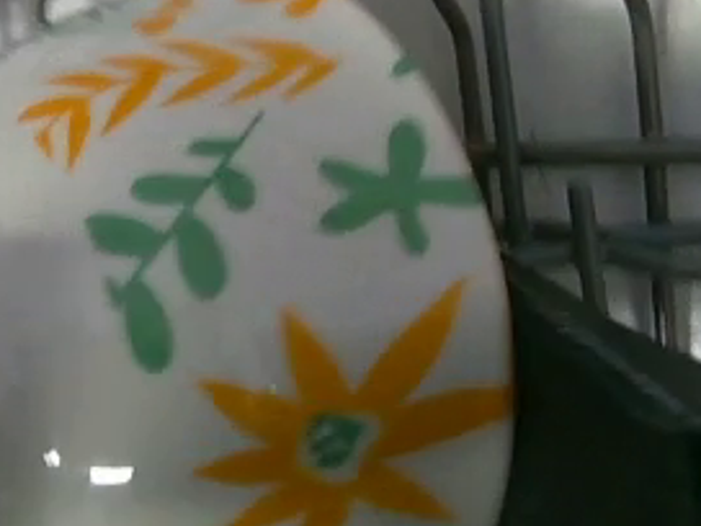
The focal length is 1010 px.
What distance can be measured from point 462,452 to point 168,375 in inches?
1.33

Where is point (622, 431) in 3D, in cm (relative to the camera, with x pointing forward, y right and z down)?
(9.6, 2.4, 1.5)

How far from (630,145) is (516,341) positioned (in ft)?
0.190

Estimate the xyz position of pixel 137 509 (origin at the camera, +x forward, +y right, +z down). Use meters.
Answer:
(0.111, -0.023, 0.027)

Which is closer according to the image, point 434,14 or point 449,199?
point 449,199

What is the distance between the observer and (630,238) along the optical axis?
0.563 ft

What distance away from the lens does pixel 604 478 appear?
0.101 m

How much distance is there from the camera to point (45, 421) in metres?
0.111

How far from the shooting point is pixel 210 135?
113 millimetres

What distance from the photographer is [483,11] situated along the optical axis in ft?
0.561

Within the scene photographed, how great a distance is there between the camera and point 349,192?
0.113 metres

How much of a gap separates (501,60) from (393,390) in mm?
79

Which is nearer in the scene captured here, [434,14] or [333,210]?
[333,210]

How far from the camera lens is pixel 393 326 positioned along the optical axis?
0.366ft

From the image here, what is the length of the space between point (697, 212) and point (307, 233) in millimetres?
83

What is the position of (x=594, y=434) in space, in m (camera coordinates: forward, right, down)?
(0.103, 0.023, 0.016)

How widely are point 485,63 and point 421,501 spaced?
85mm

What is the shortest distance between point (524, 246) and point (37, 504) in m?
0.095

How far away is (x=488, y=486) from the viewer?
12.1 cm

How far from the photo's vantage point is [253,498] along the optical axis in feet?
0.365
